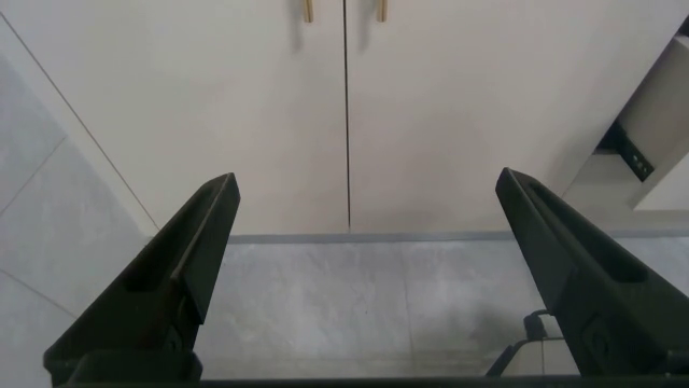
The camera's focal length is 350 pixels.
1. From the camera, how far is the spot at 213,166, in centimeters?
55.5 centimeters
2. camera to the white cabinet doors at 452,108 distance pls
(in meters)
0.489 meters
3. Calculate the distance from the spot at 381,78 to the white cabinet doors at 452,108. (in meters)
0.113 meters
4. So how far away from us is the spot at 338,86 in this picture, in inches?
18.0 inches
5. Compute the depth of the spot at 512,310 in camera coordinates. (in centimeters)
71.3 centimeters
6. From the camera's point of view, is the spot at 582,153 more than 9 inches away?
Yes
